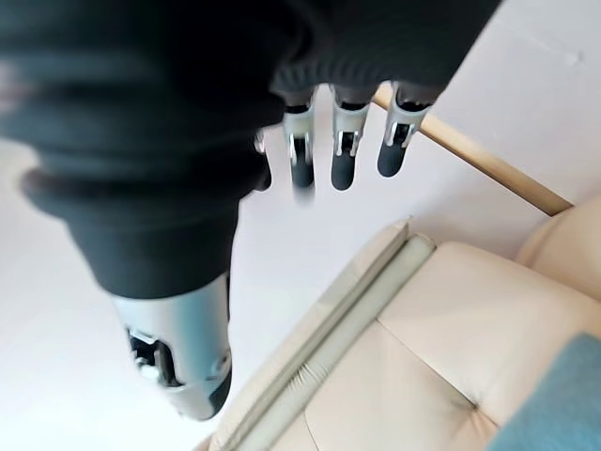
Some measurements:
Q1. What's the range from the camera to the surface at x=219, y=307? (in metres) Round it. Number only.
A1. 0.14

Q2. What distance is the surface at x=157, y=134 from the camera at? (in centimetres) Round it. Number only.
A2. 8

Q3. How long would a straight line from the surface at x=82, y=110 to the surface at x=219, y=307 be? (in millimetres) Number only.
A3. 91

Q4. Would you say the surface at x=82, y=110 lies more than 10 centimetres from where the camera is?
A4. No.

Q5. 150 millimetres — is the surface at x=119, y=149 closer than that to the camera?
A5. Yes.

